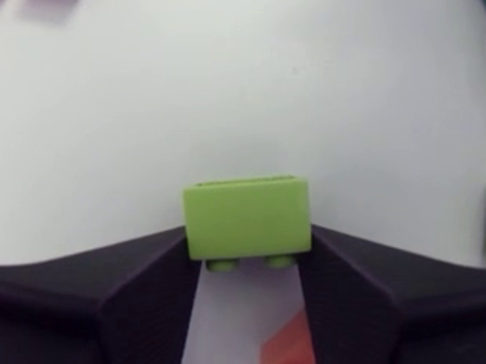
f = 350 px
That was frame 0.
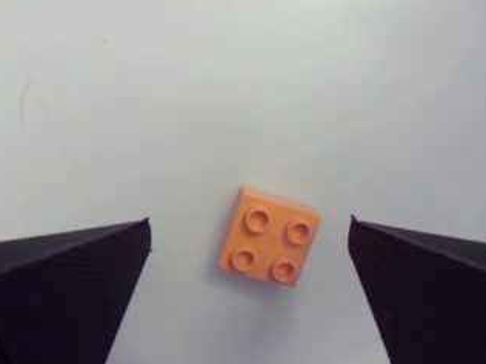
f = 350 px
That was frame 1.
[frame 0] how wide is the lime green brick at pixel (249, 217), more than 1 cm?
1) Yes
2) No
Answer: 1) Yes
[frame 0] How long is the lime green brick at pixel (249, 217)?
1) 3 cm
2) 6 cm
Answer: 1) 3 cm
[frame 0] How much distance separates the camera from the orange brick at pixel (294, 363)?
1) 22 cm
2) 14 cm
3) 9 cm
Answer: 3) 9 cm
